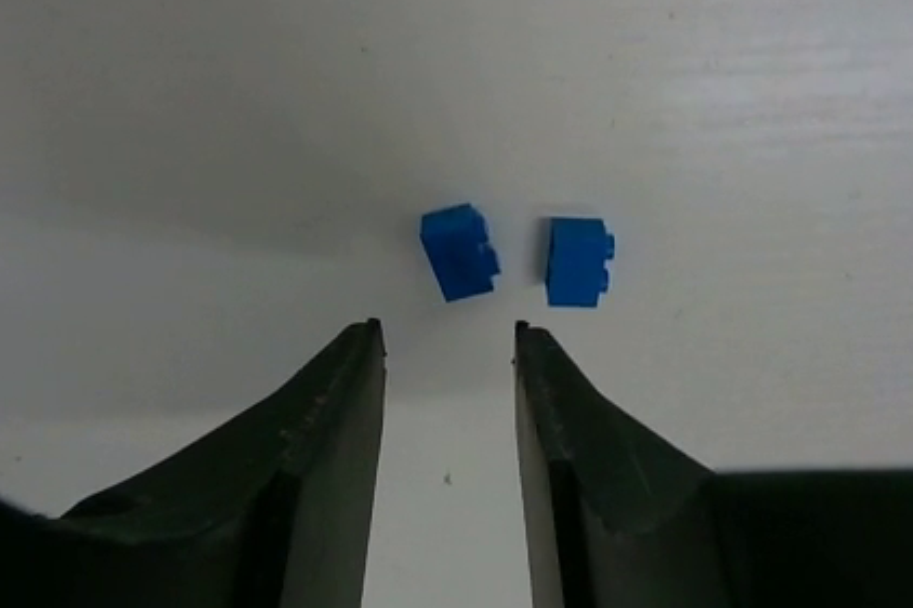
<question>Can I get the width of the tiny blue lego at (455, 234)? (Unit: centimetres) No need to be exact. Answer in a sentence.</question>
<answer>I'd estimate 1 cm.</answer>
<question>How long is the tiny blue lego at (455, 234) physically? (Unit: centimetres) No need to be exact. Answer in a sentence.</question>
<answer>I'd put the tiny blue lego at (455, 234) at 2 cm.</answer>
